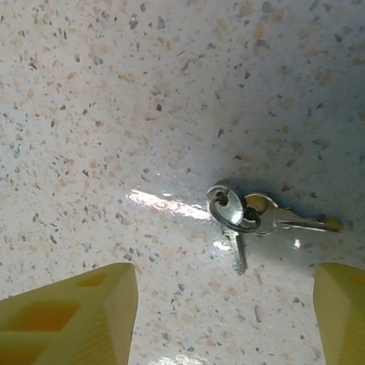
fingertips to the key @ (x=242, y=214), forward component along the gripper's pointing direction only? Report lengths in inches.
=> 0.9 in
